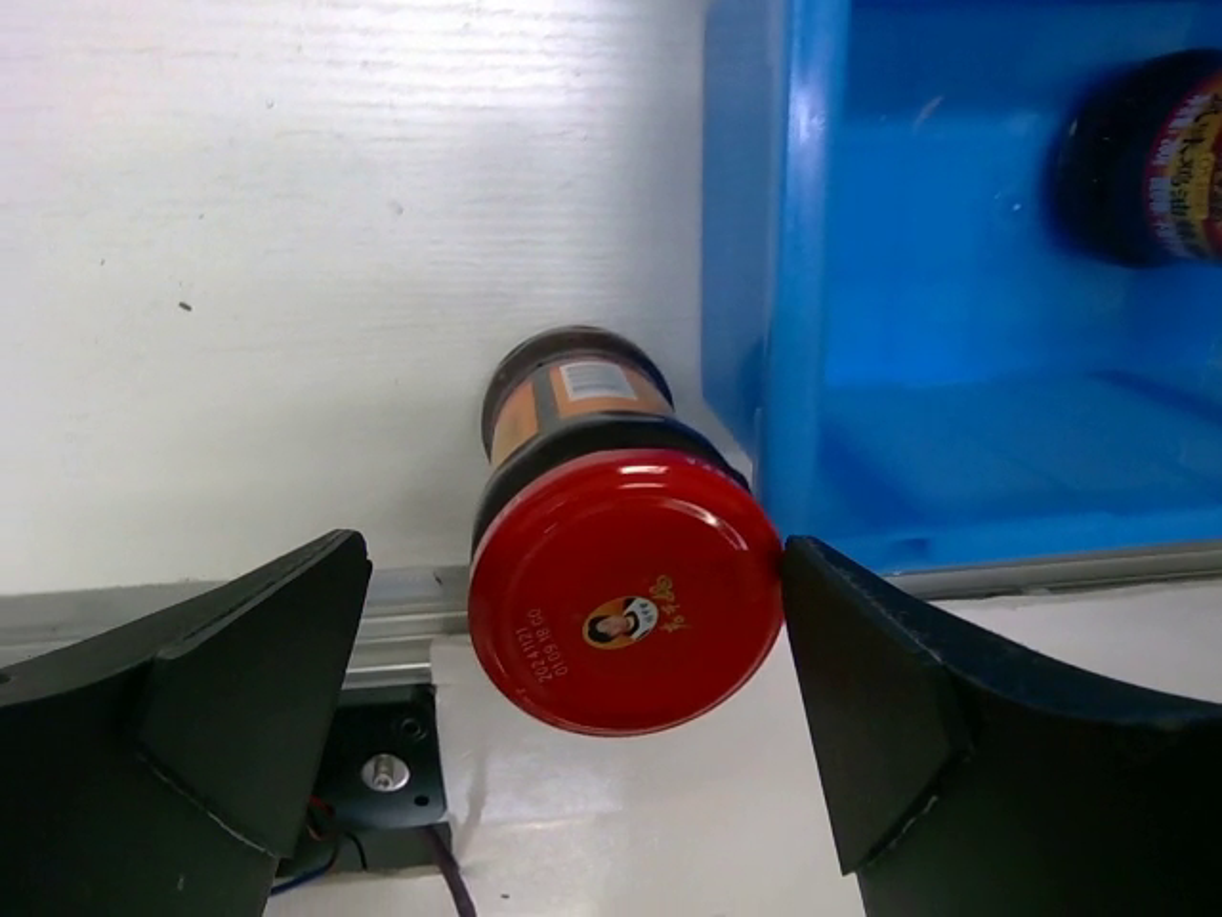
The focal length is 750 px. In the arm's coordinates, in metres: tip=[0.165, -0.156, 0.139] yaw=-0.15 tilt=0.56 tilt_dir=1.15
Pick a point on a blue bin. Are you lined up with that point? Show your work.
Blue bin: at (948, 386)
Spot straight below the gripper: (569, 550)
Gap right in the picture: about 0.159 m
Gap up in the picture: about -0.002 m
Picture right, in the arm's axes = (cos(yaw), sin(yaw)) = (cos(-0.15), sin(-0.15)) = (0.989, -0.149)
Picture up, in the arm's axes = (-sin(yaw), cos(yaw)) = (0.149, 0.989)
Move = gap right * picture right + gap up * picture up = 0.159 * (0.989, -0.149) + (-0.002) * (0.149, 0.989) = (0.157, -0.026) m
Goal = tip + move = (0.165, -0.156) + (0.157, -0.026) = (0.322, -0.182) m
Length of the move = sqrt(0.157^2 + (-0.026)^2) = 0.159 m
Lined up (within 0.02 m)? 0.159 >= 0.02, so no
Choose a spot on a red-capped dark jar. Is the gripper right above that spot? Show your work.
Red-capped dark jar: at (1138, 172)
Spot straight below the gripper: (569, 550)
Gap right in the picture: about 0.182 m
Gap up in the picture: about 0.073 m
Picture right, in the arm's axes = (cos(yaw), sin(yaw)) = (cos(-0.15), sin(-0.15)) = (0.989, -0.149)
Picture up, in the arm's axes = (-sin(yaw), cos(yaw)) = (0.149, 0.989)
Move = gap right * picture right + gap up * picture up = 0.182 * (0.989, -0.149) + 0.073 * (0.149, 0.989) = (0.191, 0.045) m
Goal = tip + move = (0.165, -0.156) + (0.191, 0.045) = (0.356, -0.111) m
Length of the move = sqrt(0.191^2 + 0.045^2) = 0.196 m
Lined up (within 0.02 m)? 0.196 >= 0.02, so no
